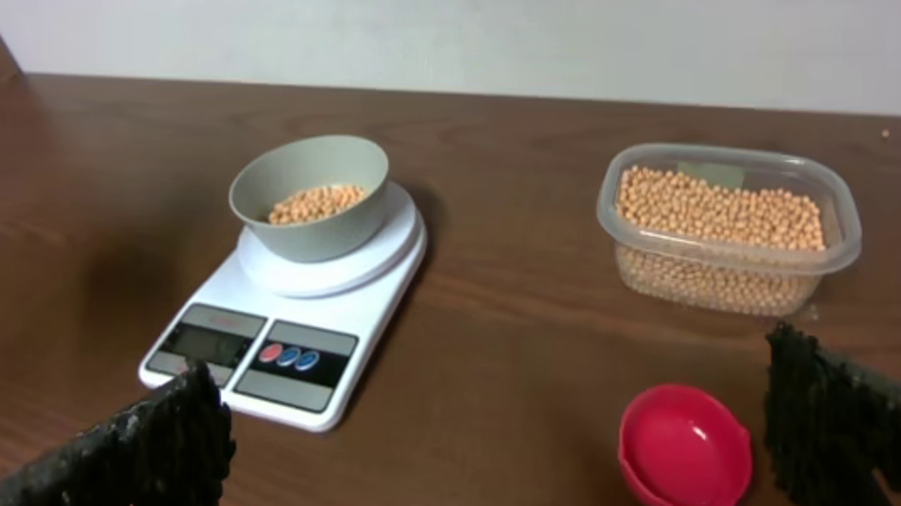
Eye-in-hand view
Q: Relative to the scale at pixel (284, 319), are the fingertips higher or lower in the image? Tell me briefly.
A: The fingertips are lower in the image.
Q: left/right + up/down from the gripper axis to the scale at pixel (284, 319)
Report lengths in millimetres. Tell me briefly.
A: Move the gripper 138 millimeters left and 161 millimeters down.
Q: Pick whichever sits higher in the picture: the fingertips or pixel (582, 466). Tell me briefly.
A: The fingertips are higher in the picture.
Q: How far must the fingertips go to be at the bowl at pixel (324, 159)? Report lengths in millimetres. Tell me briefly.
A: I'd put it at 391 millimeters.
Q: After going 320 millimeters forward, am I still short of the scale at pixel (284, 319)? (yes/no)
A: no
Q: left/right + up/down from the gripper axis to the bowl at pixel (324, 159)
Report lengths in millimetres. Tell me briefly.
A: The gripper should go 131 millimeters left and 84 millimeters down.
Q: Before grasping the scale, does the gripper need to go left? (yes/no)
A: yes
